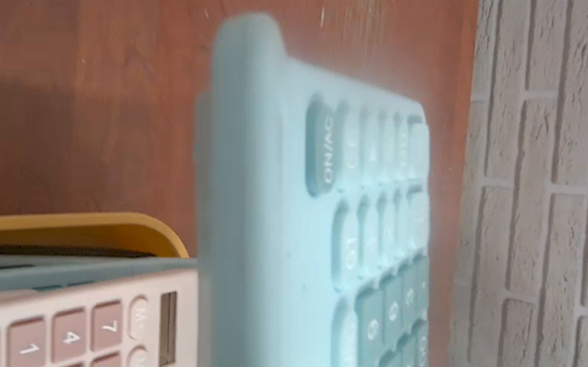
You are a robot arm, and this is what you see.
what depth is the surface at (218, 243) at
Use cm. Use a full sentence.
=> From the viewpoint of this photo, the surface at (218, 243) is 7.8cm away.
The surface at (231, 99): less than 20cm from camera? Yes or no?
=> Yes
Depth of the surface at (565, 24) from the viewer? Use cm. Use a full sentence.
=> In camera coordinates, the surface at (565, 24) has a depth of 71.1cm.
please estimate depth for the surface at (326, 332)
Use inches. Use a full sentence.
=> Relative to the camera, the surface at (326, 332) sits at a depth of 4.2in.
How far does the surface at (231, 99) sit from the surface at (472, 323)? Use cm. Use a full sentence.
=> A straight line from the surface at (472, 323) to the surface at (231, 99) would be 78.3cm long.
